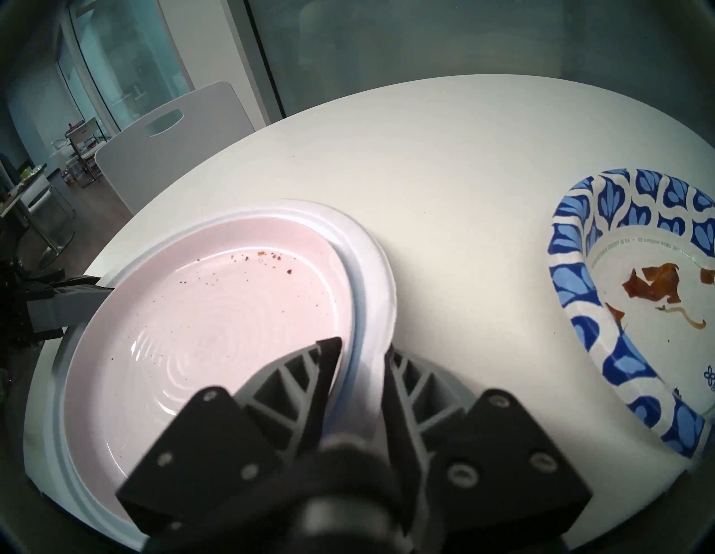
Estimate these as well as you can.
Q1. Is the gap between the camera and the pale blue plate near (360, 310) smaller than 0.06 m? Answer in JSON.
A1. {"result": false}

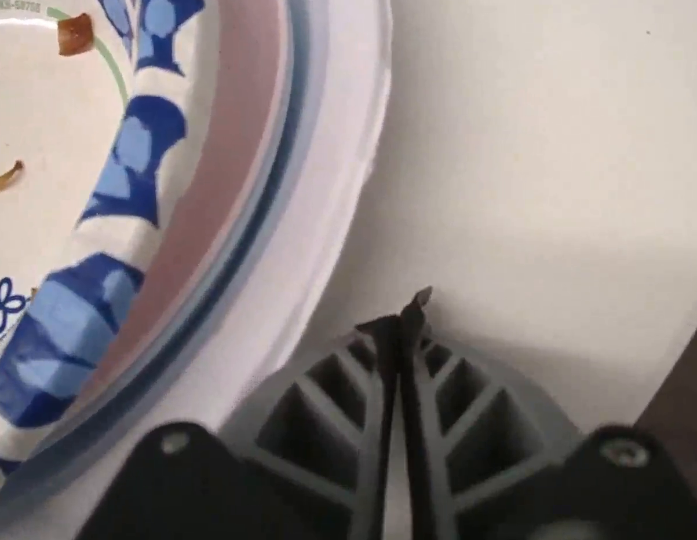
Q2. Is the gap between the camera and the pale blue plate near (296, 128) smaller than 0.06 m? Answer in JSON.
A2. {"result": false}

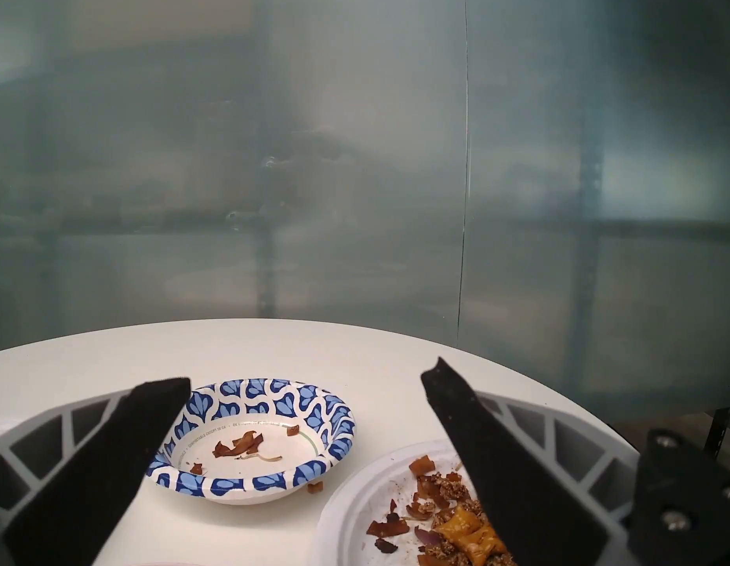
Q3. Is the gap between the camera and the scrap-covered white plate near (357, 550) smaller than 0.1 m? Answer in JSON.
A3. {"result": false}

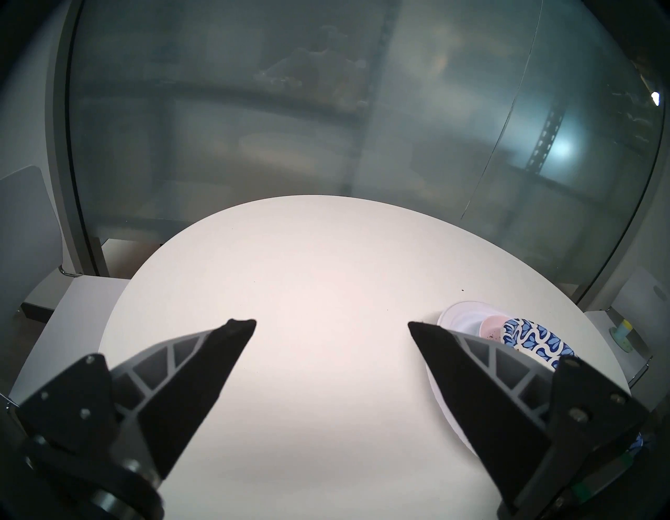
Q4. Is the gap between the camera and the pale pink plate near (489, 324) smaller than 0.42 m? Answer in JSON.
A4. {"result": true}

